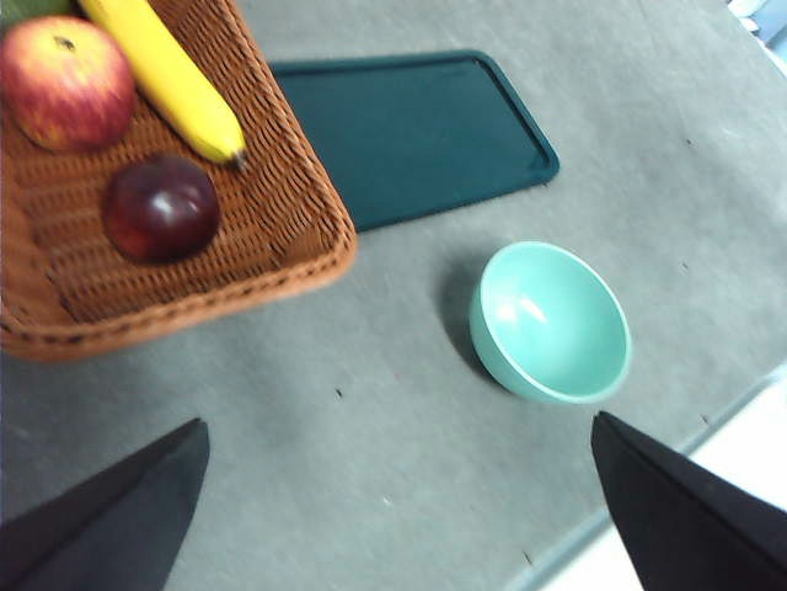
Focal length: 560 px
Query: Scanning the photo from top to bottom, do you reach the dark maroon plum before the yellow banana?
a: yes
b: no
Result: b: no
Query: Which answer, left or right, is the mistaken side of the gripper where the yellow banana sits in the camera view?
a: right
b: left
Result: a: right
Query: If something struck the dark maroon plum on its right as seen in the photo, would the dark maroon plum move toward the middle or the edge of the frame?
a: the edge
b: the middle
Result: a: the edge
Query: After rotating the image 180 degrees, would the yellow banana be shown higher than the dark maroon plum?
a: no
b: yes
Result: a: no
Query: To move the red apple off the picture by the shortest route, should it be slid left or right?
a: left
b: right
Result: a: left
